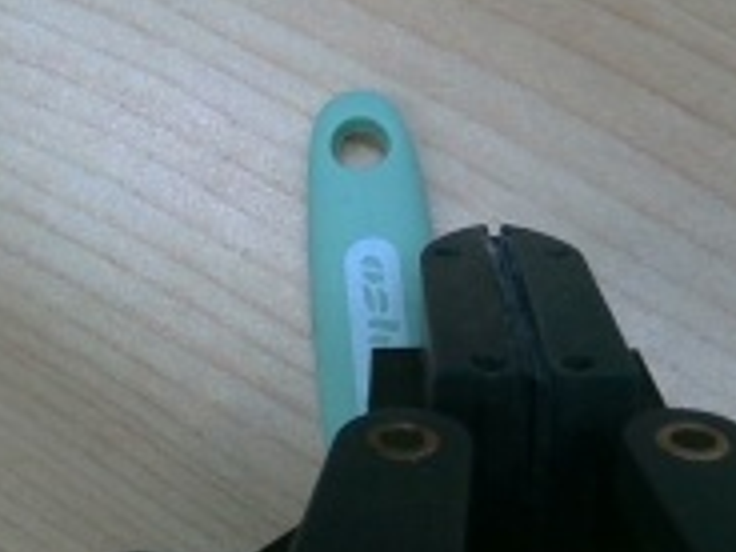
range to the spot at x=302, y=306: 12.2 centimeters
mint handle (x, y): x=366, y=246
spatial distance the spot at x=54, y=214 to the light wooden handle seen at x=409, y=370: not in frame
